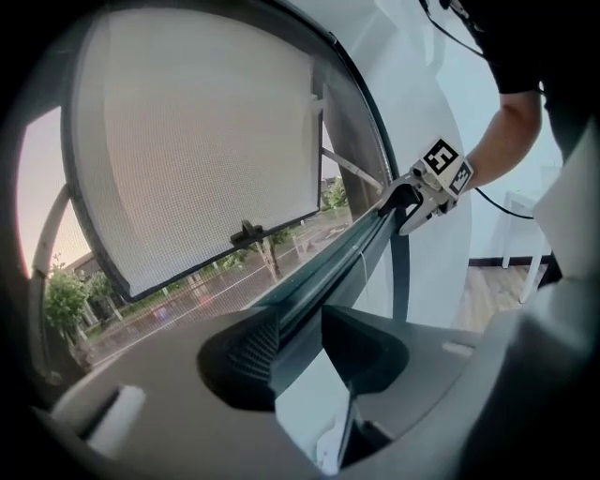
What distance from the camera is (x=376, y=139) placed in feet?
1.367

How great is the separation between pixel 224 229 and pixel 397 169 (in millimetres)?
647

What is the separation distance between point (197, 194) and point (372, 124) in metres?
0.619

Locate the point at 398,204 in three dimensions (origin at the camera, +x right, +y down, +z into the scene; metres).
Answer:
(0.220, -0.074, 0.273)

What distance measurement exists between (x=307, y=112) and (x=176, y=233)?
0.648m

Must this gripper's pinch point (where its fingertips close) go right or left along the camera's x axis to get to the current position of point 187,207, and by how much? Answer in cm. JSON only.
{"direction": "left", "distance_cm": 30.1}

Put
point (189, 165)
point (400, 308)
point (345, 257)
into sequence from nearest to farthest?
point (345, 257), point (189, 165), point (400, 308)

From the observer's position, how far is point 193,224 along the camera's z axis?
0.332 metres

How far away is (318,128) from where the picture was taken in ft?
1.720

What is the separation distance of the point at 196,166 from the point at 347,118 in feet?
1.876

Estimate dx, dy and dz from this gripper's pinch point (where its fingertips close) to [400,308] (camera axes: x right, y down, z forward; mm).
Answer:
(542, 334, 521)

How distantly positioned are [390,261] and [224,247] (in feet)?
2.247

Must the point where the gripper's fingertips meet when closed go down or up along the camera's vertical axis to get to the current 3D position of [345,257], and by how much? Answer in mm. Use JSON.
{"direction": "up", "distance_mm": 30}

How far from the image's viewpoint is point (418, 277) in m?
0.529

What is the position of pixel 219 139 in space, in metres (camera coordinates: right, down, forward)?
(-0.217, -0.269, 0.307)

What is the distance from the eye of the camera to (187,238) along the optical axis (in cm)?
32.6

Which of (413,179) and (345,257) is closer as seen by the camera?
(345,257)

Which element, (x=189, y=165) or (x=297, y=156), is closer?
(x=189, y=165)

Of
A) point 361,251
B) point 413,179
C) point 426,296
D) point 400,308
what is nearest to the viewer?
point 361,251

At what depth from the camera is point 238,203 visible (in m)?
0.420

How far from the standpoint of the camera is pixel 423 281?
52.1 centimetres

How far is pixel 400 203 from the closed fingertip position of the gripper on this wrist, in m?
0.299

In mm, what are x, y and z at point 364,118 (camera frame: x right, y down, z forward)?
(238, -445, 405)

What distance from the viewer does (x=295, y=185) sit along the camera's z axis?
0.570 m

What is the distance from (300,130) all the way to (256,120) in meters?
0.199

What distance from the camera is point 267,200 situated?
1.628 ft

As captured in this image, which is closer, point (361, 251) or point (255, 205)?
point (361, 251)
